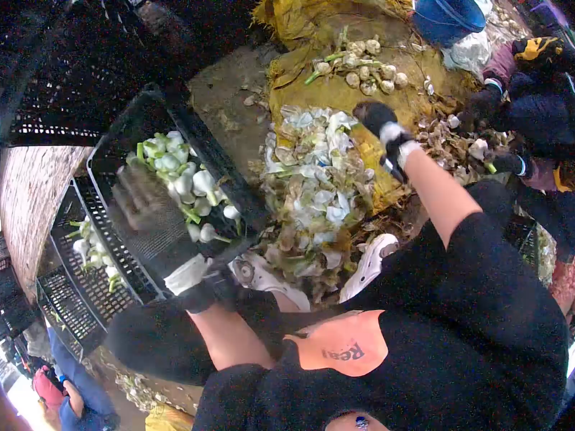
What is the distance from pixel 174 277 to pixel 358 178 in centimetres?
53.6

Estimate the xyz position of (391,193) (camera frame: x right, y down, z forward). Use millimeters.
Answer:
(319, -65, 622)

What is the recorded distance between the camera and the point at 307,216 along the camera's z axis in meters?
0.56

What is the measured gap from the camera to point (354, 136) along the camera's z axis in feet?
1.94

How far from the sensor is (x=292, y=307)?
22.00 inches

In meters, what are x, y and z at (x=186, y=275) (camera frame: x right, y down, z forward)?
(-0.127, 0.075, 0.250)

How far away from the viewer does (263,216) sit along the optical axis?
597mm

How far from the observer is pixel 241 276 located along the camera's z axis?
590 millimetres

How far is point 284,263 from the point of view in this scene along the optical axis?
60.3cm

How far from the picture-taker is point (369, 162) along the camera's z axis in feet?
1.98

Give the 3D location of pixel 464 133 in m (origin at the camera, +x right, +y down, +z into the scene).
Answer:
(0.632, -0.287, 0.559)

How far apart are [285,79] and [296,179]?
31.9 centimetres

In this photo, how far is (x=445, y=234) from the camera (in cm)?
26.5

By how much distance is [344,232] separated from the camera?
23.96 inches
